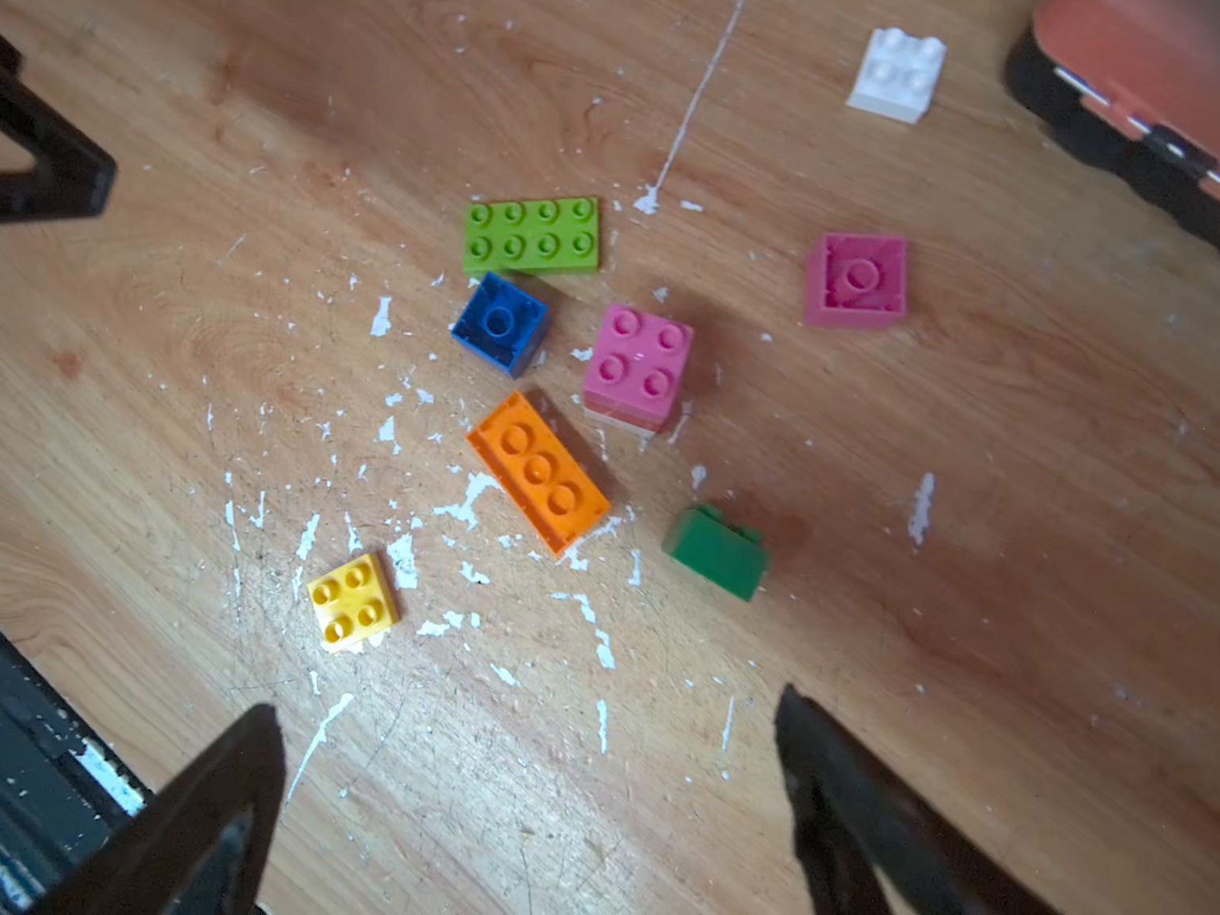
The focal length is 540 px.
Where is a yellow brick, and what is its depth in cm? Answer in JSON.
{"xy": [352, 600], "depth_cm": 23.9}
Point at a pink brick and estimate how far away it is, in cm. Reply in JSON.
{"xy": [635, 370], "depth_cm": 19.0}
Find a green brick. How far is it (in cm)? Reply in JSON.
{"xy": [523, 237], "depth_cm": 25.4}
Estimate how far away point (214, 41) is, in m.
0.307
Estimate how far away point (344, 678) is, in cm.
24.4
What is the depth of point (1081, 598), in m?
0.213
